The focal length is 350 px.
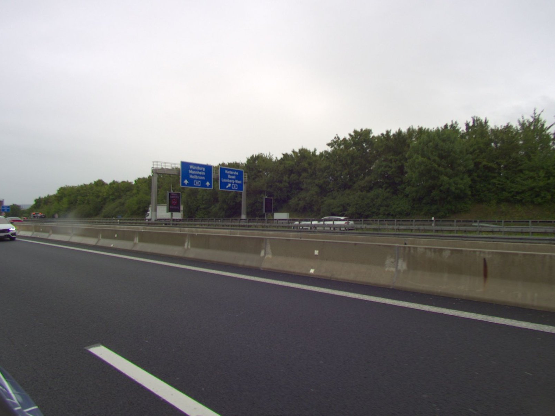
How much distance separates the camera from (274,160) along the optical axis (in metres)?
65.0

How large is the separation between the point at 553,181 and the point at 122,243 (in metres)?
39.3

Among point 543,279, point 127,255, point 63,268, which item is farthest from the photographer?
point 127,255

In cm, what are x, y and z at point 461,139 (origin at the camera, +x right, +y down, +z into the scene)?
(2203, -790, 4136)

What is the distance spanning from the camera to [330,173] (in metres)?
53.1

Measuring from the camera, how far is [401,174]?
48439 millimetres

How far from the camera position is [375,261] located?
6925 millimetres

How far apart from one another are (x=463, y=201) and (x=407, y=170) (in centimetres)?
718

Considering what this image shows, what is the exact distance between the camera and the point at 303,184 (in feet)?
182

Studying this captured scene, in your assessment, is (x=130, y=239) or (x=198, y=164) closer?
(x=130, y=239)

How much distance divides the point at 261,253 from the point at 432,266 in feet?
14.0

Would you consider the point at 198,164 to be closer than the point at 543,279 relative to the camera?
No

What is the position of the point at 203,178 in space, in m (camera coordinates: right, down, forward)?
(-10.85, -4.28, 50.64)

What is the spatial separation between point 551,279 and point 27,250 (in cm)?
1771

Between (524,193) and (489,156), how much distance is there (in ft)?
17.9

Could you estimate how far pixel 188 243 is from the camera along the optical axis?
11.2 metres

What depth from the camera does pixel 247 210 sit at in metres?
61.0

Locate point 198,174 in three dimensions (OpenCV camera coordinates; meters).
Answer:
(-11.35, -4.71, 50.07)

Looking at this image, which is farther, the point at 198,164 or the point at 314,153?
the point at 314,153

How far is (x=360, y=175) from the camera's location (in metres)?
51.9

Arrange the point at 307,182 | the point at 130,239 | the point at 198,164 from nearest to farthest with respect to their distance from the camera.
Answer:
the point at 130,239 → the point at 198,164 → the point at 307,182

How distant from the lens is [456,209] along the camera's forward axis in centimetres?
4011

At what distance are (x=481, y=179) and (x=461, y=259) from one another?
134 ft
